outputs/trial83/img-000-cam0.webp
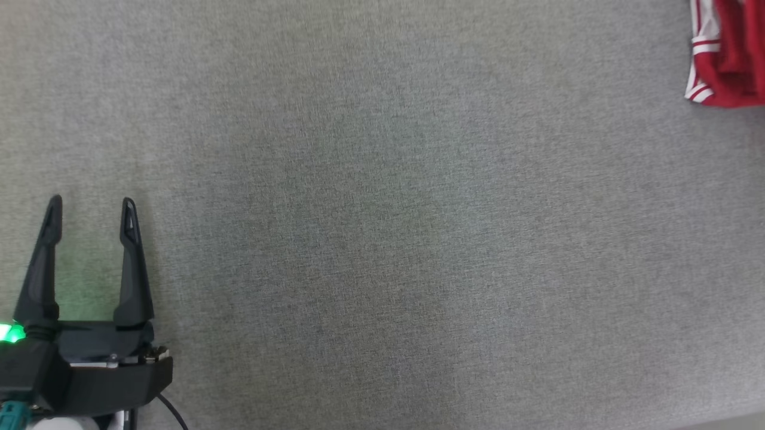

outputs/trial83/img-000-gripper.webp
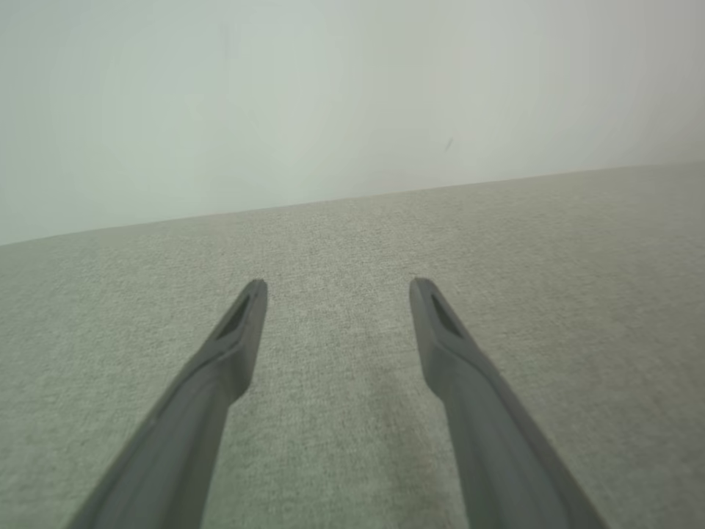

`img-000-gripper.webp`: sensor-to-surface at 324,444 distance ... 119 mm
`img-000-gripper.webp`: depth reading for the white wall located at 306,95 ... 425 mm
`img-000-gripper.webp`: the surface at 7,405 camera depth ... 135 mm
